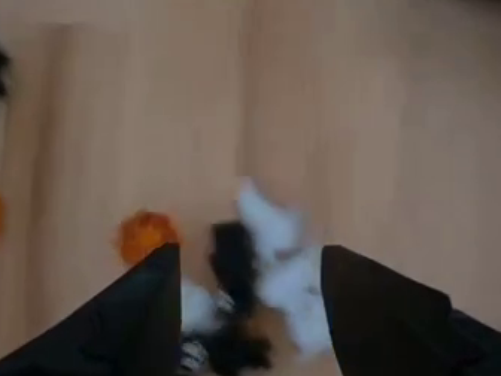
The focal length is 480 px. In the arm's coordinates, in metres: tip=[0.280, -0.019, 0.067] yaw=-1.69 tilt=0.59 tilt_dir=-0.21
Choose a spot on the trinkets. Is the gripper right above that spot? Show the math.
Trinkets: pixel (260, 264)
Going straight down, the gripper lands at: (238, 283)
Gap right in the picture ≈ 0.008 m
Gap up in the picture ≈ 0.007 m
Picture right, in the arm's axes = (cos(yaw), sin(yaw)) = (cos(-1.69), sin(-1.69)) = (-0.119, -0.993)
Picture up, in the arm's axes = (-sin(yaw), cos(yaw)) = (0.993, -0.119)
Move = gap right × picture right + gap up × picture up = 0.008 × (-0.119, -0.993) + 0.007 × (0.993, -0.119) = (0.006, -0.009) m
New position = tip + move = (0.280, -0.019) + (0.006, -0.009) = (0.286, -0.028) m
Length of the move = √(0.006² + (-0.009)²) = 0.011 m
Lined up (within 0.02 m)? 0.011 < 0.02, so yes
